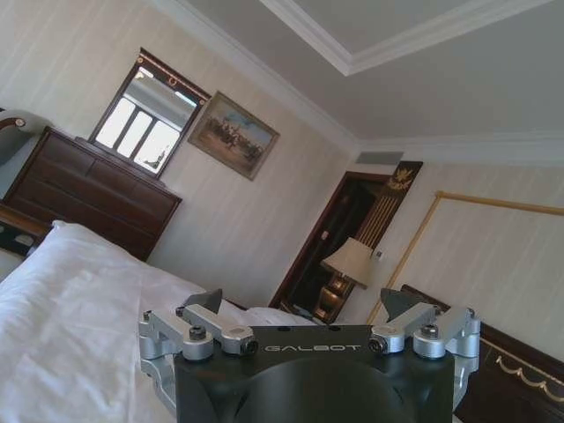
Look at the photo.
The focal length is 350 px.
Q: how far away is the surface at 36,64 from the camera in this shot
(Unit: m) Round it.
A: 2.9 m
Q: Depth to the surface at 17,164, please. (Unit: m) Round it.
A: 2.9 m
Q: Under 4 m from the camera, the surface at 530,391? Write 1 for yes and 0 for no.
A: 1
Q: Range to the surface at 163,208 (m)? Round it.
A: 3.1 m
Q: Depth order question: does the surface at 522,195 come after the surface at 481,160 going away from the camera? Write 1 for yes and 0 for no.
A: 0
Q: How far from the camera would you say the surface at 527,178 is (m)? Round it.
A: 2.3 m
